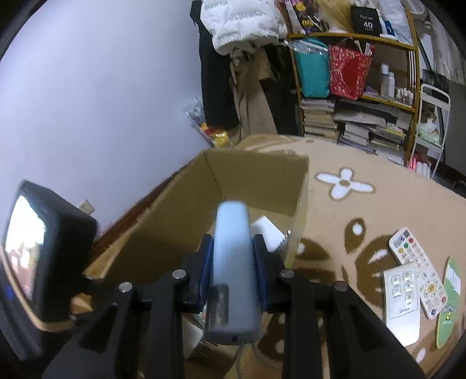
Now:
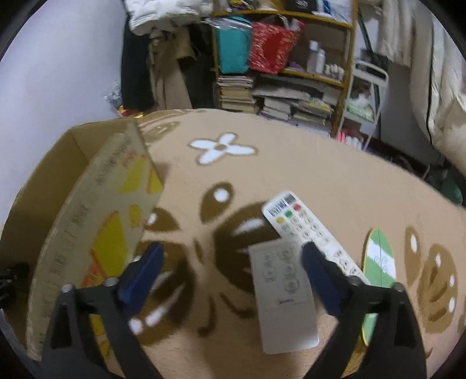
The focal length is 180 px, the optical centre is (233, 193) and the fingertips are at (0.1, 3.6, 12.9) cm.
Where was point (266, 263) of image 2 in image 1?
[395, 283]
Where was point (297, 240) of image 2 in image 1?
[413, 265]
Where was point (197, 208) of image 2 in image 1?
[341, 240]
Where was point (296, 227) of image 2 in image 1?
[410, 256]
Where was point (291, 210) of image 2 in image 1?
[407, 242]
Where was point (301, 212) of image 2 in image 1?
[413, 243]
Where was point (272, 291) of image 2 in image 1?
[397, 303]
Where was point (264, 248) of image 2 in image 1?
[394, 272]
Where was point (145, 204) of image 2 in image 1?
[298, 235]
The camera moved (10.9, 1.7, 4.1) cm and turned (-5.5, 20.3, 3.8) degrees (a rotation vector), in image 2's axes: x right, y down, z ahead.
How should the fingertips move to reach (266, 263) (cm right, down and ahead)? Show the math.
In image 1: (395, 283)
Lens distortion: too large to triangulate
Depth ≈ 14.9 cm
Right of the camera ≈ 3.0 cm
Down from the camera ≈ 6.2 cm
Offset = (right, down, depth) − fingertips = (3.0, 6.2, 14.9) − (0.1, 3.6, 12.9) = (2.9, 2.6, 2.0) cm
Between the fingers? no
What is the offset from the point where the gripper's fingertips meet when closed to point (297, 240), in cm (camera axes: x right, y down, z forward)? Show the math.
In image 1: (413, 265)
Lens distortion: too large to triangulate
Depth ≈ 15.1 cm
Right of the camera ≈ 5.8 cm
Down from the camera ≈ 4.2 cm
Offset = (right, down, depth) − fingertips = (5.8, 4.2, 15.1) − (0.1, 3.6, 12.9) = (5.7, 0.6, 2.2) cm
Between the fingers? no
